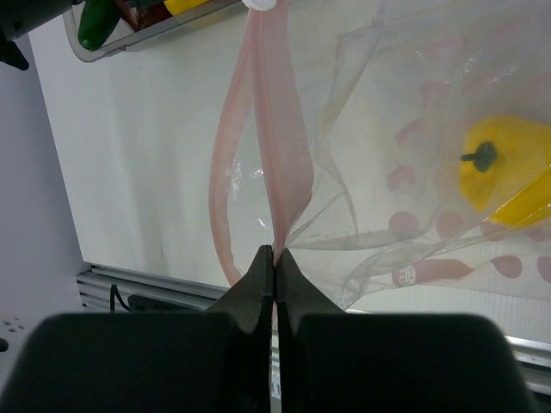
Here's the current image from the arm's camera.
depth at the surface at x=231, y=46	16.1 inches
distance from the surface at x=201, y=127 to the surface at x=71, y=95	12.9 inches
straight-line distance the surface at x=223, y=302 to the surface at x=220, y=228	16.1 inches
distance from the surface at x=231, y=46 to the surface at x=257, y=308	15.8 inches
